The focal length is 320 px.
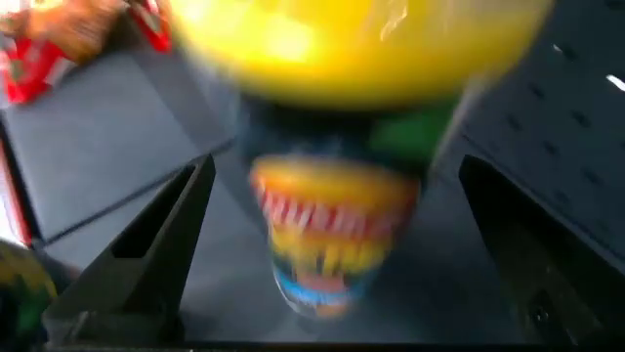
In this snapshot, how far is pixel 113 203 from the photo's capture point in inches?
10.05

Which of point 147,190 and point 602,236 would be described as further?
point 147,190

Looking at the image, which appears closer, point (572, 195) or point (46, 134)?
point (572, 195)

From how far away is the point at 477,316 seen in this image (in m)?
0.213

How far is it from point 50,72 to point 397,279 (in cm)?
38.3

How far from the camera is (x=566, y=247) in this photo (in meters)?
0.079

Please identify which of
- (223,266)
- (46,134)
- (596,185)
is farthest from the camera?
(46,134)

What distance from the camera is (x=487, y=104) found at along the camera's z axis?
0.688ft

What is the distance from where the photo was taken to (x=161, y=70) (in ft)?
1.125

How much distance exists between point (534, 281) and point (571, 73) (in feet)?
0.445

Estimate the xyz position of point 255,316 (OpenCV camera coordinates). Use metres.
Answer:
(-0.036, 0.091, 0.211)

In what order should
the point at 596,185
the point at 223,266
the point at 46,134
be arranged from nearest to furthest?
the point at 596,185, the point at 223,266, the point at 46,134

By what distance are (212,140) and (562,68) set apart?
9.96 inches

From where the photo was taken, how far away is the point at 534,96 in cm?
18.3

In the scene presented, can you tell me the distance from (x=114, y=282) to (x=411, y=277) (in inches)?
7.86

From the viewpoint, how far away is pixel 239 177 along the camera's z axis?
270 mm

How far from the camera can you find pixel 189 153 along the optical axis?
28.4 cm

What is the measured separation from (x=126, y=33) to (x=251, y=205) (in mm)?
282

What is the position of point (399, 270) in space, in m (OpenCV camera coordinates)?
(0.064, 0.066, 0.229)

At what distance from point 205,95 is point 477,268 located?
0.284 m

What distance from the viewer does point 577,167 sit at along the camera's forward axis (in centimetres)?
18.4

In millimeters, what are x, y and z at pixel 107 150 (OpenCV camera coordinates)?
(-177, -24, 284)
